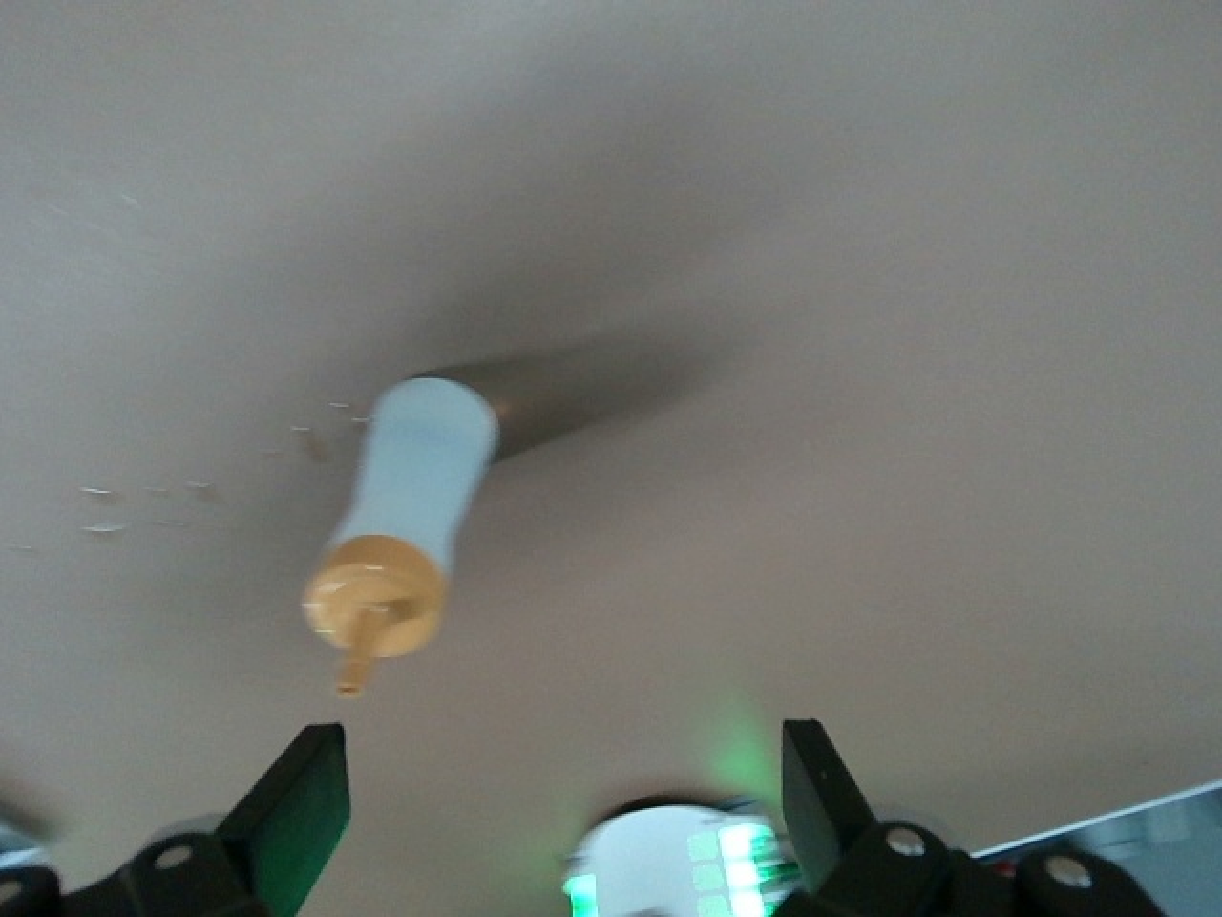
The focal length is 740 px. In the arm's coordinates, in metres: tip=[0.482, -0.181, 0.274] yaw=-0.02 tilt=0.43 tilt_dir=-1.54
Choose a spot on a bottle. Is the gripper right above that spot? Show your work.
Bottle: pixel (411, 507)
Going straight down, the gripper lands at: (578, 303)
Gap right in the image ~ -0.078 m
Gap up in the image ~ -0.059 m
Image right, in the arm's axes = (cos(yaw), sin(yaw)) = (cos(-0.02), sin(-0.02)) = (1.000, -0.020)
Image up, in the arm's axes = (-sin(yaw), cos(yaw)) = (0.020, 1.000)
Move = gap right * image right + gap up * image up = -0.078 * (1.000, -0.020) + (-0.059) * (0.020, 1.000) = (-0.079, -0.057) m
Goal = tip + move = (0.482, -0.181) + (-0.079, -0.057) = (0.403, -0.238) m
Distance to move = sqrt((-0.079)**2 + (-0.057)**2) = 0.097 m
Lined up (within 0.02 m)? 0.097 >= 0.02, so no
